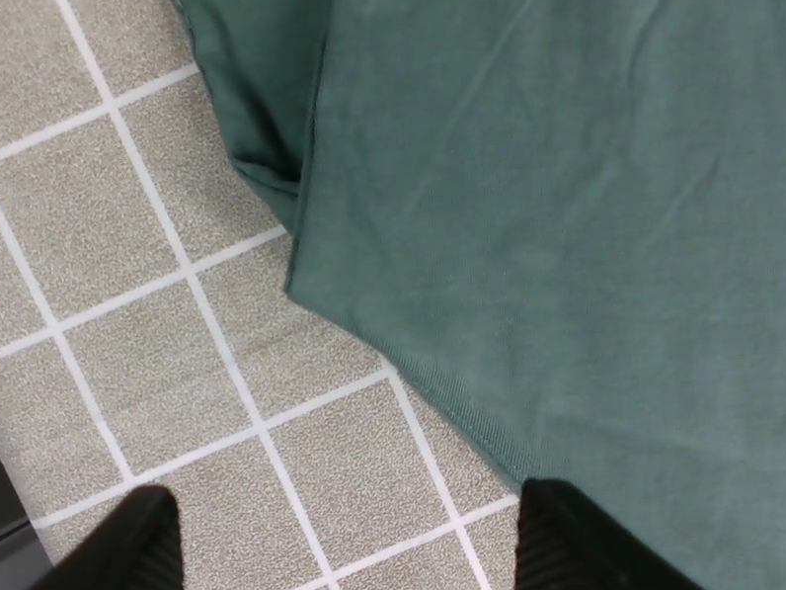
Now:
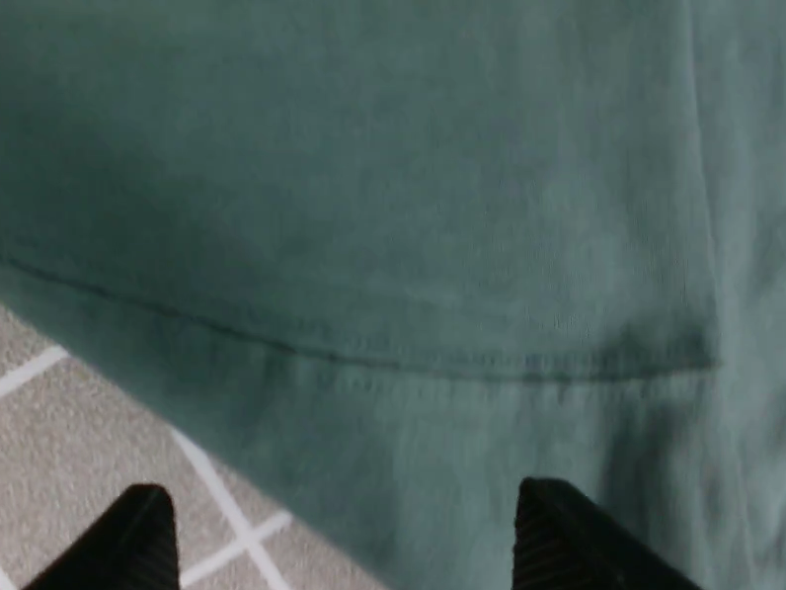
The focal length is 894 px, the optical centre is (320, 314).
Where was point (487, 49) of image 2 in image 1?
out of view
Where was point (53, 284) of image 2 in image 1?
out of view
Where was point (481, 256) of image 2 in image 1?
out of view
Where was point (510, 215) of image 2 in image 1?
out of view
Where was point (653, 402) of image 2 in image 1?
out of view
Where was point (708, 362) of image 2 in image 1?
out of view
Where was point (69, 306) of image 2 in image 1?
out of view
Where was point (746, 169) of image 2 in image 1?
out of view
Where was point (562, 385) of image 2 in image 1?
out of view
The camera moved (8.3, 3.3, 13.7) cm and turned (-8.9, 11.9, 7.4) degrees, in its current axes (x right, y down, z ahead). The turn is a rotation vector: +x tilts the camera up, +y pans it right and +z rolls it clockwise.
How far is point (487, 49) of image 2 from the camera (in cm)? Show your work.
Match in image 1: out of view, so can't triangulate
Depth: about 15.8 cm
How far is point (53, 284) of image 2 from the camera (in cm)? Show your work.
Match in image 1: out of view, so can't triangulate
Depth: about 14.8 cm
